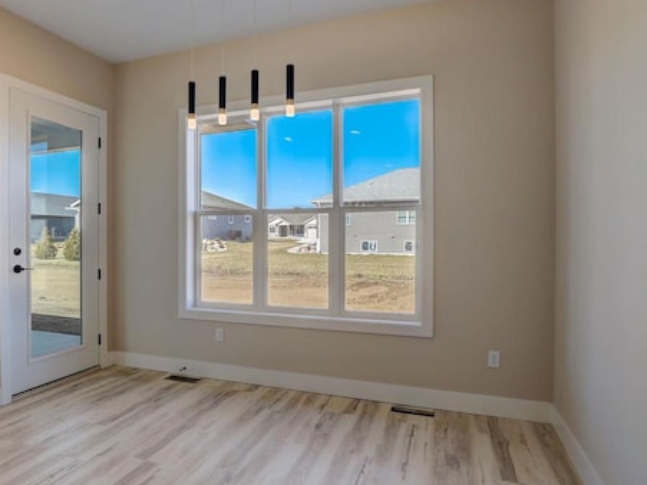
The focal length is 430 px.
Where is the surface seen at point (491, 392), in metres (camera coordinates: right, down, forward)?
(1.20, 1.09, 3.26)

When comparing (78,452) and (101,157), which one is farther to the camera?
(101,157)

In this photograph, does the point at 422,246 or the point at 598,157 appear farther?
the point at 422,246

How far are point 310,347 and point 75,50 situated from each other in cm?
342

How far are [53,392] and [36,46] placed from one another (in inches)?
113

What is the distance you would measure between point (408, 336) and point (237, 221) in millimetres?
1811

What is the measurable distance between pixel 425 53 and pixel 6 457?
3.89 meters

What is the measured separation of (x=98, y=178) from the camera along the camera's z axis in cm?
397

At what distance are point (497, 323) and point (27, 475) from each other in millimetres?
3102

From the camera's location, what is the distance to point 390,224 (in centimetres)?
356

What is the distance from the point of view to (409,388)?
3394 millimetres

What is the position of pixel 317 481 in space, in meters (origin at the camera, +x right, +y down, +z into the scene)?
(-0.04, 1.27, 2.29)

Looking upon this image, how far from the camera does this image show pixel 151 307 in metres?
4.06

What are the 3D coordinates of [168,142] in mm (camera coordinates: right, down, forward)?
(-1492, -955, 4000)

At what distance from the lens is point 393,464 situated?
98.5 inches

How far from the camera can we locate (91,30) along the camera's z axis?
3.50m

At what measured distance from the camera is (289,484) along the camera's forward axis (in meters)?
2.24

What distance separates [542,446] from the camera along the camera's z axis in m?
2.78

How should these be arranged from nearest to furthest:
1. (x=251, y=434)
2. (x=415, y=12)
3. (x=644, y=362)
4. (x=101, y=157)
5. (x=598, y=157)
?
1. (x=644, y=362)
2. (x=598, y=157)
3. (x=251, y=434)
4. (x=415, y=12)
5. (x=101, y=157)

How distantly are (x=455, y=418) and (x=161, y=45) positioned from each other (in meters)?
3.96

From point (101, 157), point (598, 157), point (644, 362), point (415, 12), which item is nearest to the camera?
point (644, 362)

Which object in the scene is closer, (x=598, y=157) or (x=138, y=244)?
(x=598, y=157)

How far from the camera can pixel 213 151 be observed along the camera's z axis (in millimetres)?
4057
